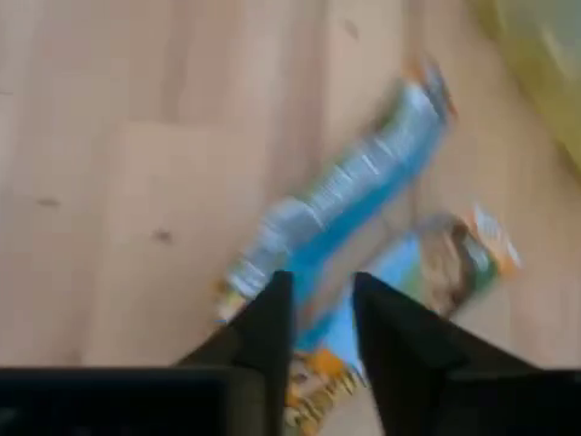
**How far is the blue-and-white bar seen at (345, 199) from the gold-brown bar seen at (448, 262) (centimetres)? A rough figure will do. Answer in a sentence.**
In the real scene, the blue-and-white bar seen at (345, 199) and the gold-brown bar seen at (448, 262) are separated by 6 cm, point to point.

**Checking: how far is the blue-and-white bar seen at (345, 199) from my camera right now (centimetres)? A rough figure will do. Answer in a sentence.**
Seen from the camera, the blue-and-white bar seen at (345, 199) lies at a depth of 17 cm.

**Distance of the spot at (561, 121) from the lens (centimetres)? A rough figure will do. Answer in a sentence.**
The estimated depth of the spot at (561, 121) from the camera is 19 cm.

